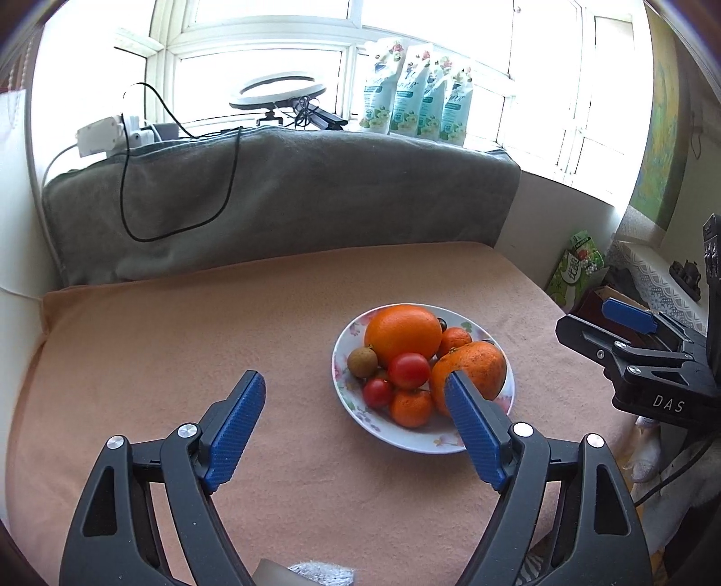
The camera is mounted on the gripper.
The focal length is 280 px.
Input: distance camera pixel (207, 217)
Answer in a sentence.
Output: The z-distance from the camera to pixel (207, 217) is 31.2 centimeters.
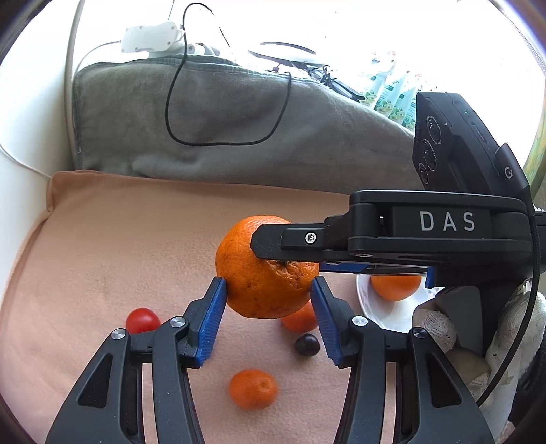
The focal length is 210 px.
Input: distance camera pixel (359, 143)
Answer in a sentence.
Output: The z-distance from the camera to pixel (359, 143) is 31.4 centimeters.
